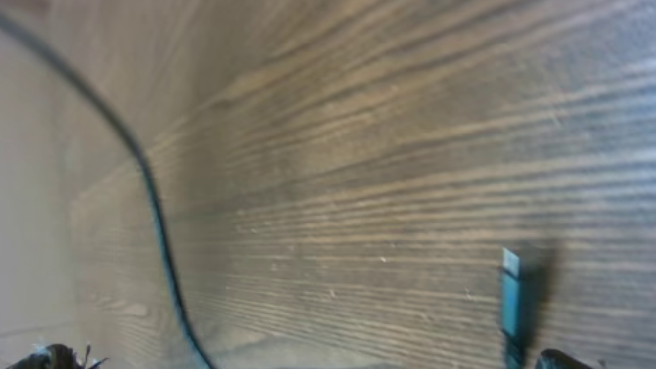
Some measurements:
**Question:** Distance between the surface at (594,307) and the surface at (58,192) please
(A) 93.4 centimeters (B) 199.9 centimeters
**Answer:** (A) 93.4 centimeters

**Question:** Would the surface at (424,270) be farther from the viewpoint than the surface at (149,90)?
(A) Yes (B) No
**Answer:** (B) No

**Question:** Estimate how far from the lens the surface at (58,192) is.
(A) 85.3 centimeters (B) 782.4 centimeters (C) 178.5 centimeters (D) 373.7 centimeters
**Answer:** (A) 85.3 centimeters

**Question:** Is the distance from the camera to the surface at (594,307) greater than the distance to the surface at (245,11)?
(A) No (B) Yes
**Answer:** (A) No

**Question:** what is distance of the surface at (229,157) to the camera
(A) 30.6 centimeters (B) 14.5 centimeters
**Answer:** (A) 30.6 centimeters

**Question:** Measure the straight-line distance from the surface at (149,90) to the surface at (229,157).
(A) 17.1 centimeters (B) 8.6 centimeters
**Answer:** (A) 17.1 centimeters

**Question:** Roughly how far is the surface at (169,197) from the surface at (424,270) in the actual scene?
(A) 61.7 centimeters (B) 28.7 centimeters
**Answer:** (B) 28.7 centimeters

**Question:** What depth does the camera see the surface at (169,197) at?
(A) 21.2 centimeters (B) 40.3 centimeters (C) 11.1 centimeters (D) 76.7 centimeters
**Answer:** (B) 40.3 centimeters

